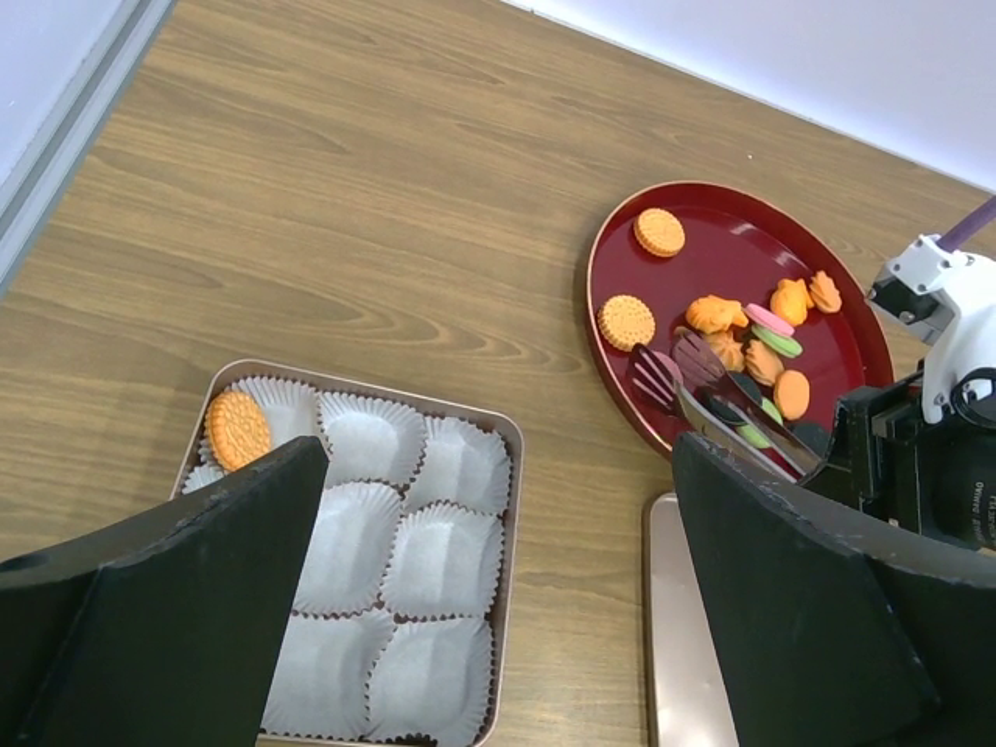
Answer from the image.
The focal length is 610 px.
Query: After a 500 mm push forward along its pointing axis, is the end effector still shy of the pink cookie at (758, 315)? Write 1 for yes and 0 for no.
Result: 0
Query: From the jaws, how far left or right is the plain orange cookie at (659, 232) in mm?
Result: Right: 140 mm
Query: I'm aiming for the pink cookie at (758, 315): left or right from here?
Result: Right
